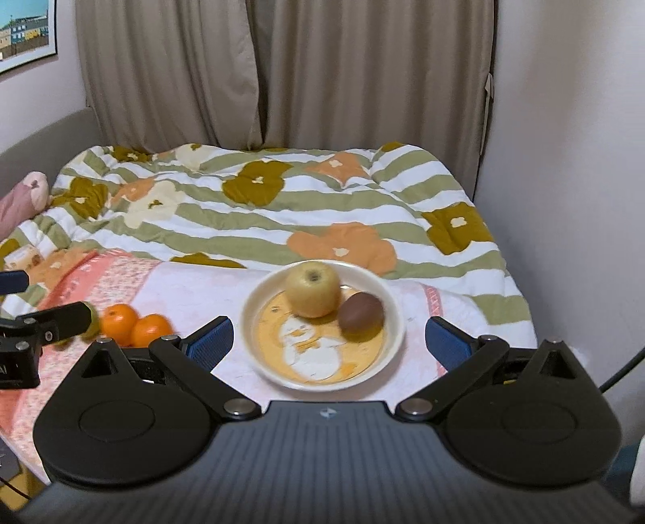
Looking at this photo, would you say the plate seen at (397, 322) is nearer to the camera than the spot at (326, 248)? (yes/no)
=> Yes
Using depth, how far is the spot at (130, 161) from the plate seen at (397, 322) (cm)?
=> 155.6 cm
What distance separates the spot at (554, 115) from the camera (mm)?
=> 669 mm
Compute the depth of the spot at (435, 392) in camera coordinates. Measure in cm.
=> 6.3 cm
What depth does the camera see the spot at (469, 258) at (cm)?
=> 70.6 cm
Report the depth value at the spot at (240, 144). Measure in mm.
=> 1291 mm
